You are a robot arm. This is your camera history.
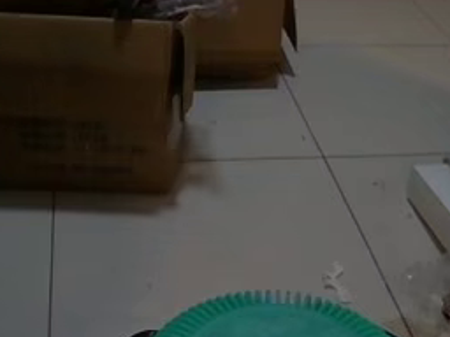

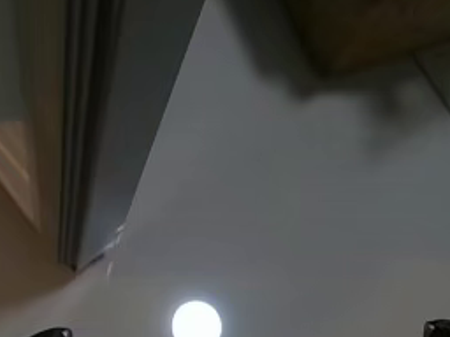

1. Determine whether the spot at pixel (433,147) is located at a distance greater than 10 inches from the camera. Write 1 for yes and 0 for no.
1
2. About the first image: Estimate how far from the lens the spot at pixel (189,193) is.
It's roughly 52.1 inches from the lens.
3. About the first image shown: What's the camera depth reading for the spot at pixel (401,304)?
44.9 inches from the camera.
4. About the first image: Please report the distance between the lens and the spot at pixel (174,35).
Approximately 45.2 inches.
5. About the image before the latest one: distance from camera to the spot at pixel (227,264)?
Depth: 46.3 inches.
